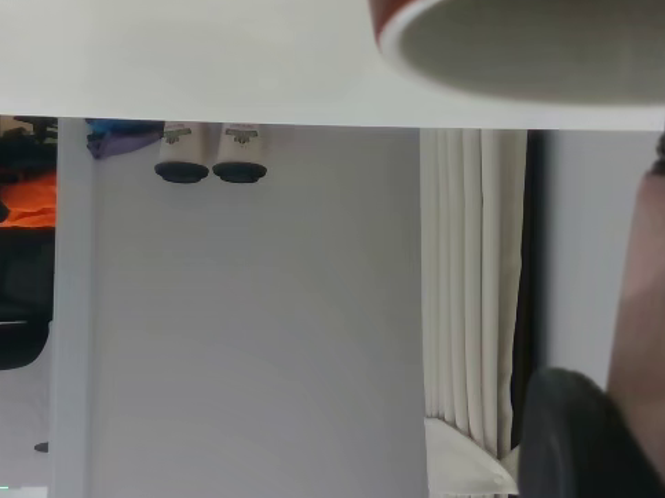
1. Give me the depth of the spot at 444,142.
1452 mm
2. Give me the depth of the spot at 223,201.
1657 mm
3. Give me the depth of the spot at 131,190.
1637 mm
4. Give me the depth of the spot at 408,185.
1693 mm
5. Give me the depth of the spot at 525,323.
1355 mm
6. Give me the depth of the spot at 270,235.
1666 mm
